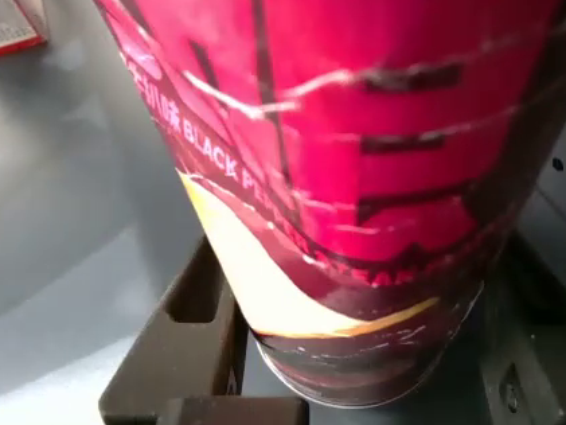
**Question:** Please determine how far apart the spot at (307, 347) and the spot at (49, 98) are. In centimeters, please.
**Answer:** 26.6 centimeters

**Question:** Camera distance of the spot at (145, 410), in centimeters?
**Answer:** 7.2 centimeters

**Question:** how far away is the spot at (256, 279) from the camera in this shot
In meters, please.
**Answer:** 0.071 meters

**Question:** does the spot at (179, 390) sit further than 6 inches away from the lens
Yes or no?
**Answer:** no

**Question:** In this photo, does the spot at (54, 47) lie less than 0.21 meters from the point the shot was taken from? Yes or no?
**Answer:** no

